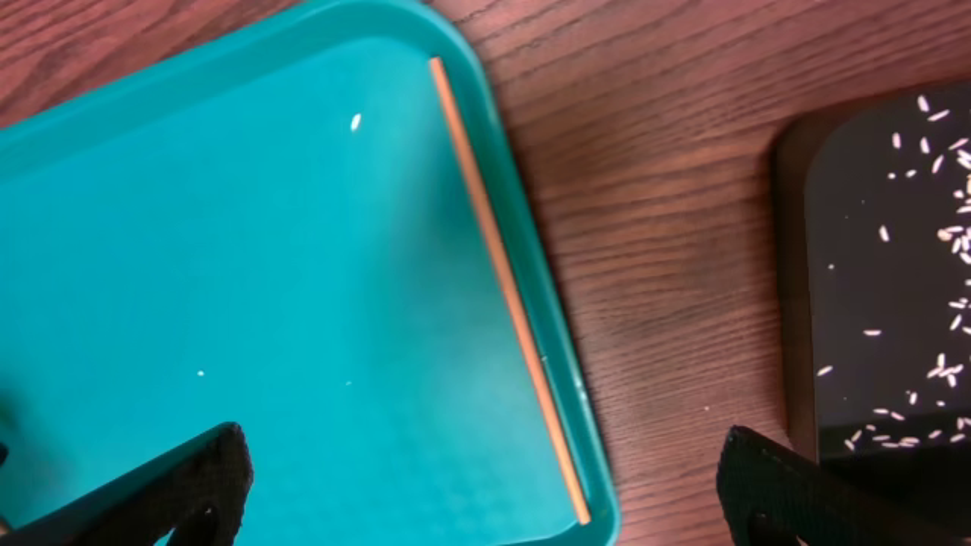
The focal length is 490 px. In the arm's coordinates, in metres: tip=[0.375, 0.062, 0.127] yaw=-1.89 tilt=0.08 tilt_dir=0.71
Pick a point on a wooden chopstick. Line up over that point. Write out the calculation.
Wooden chopstick: pixel (452, 119)
Going straight down, the gripper lands at: (504, 237)
Offset right in the image: about -0.021 m
Offset up in the image: about 0.050 m
Image right, in the arm's axes = (cos(yaw), sin(yaw)) = (cos(-1.89), sin(-1.89)) = (-0.314, -0.949)
Image up, in the arm's axes = (-sin(yaw), cos(yaw)) = (0.949, -0.314)
Move = offset right * image right + offset up * image up = -0.021 * (-0.314, -0.949) + 0.050 * (0.949, -0.314) = (0.054, 0.004) m
New position = tip + move = (0.375, 0.062) + (0.054, 0.004) = (0.429, 0.066) m
Length of the move = sqrt(0.054^2 + 0.004^2) = 0.054 m
Lined up to begin with (within 0.02 m)? 0.054 >= 0.02, so no
